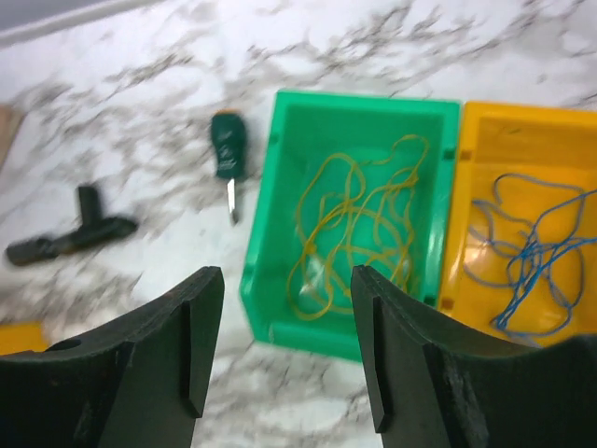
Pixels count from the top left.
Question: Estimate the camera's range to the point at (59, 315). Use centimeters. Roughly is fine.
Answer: About 36 cm.

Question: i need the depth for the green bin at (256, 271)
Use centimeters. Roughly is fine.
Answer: About 24 cm.

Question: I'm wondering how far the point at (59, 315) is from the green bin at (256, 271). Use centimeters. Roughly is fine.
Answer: About 25 cm.

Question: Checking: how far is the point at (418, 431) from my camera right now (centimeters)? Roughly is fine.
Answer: About 7 cm.

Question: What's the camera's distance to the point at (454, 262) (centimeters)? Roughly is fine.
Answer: About 21 cm.

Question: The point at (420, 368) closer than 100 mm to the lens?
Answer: Yes.

